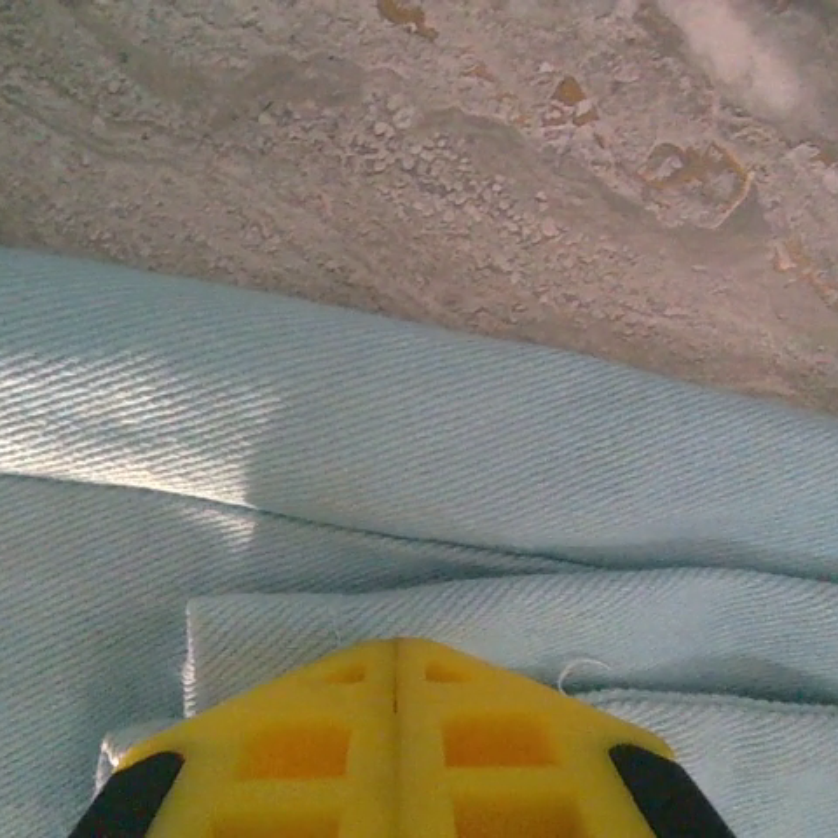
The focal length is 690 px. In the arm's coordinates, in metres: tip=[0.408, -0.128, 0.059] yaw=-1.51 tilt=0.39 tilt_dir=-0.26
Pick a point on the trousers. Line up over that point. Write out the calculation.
Trousers: at (336, 419)
Where the gripper would land: (378, 643)
Error right in the picture ≈ -0.006 m
Error up in the picture ≈ 0.034 m
Picture right, in the arm's axes = (cos(yaw), sin(yaw)) = (cos(-1.51), sin(-1.51)) = (0.061, -0.998)
Picture up, in the arm's axes = (-sin(yaw), cos(yaw)) = (0.998, 0.061)
Move = error right × picture right + error up × picture up = -0.006 × (0.061, -0.998) + 0.034 × (0.998, 0.061) = (0.034, 0.008) m
Target = tip + move = (0.408, -0.128) + (0.034, 0.008) = (0.442, -0.120) m
Distance to move = √(0.034² + 0.008²) = 0.035 m
Lined up before the move (within 0.02 m)? 0.035 ≥ 0.02, so no
